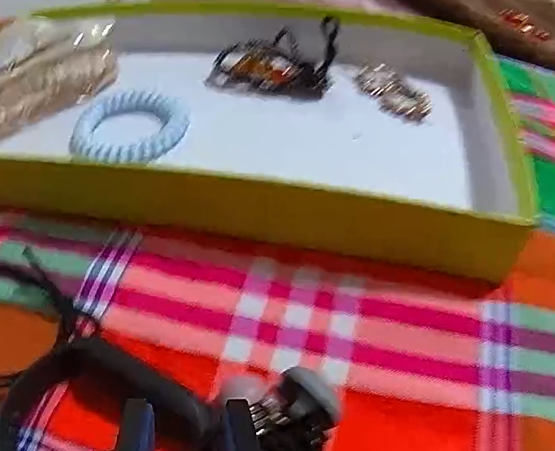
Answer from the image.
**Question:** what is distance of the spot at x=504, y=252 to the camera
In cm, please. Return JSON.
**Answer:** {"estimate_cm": 16}

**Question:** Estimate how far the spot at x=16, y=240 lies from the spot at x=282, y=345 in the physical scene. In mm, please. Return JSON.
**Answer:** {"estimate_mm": 114}

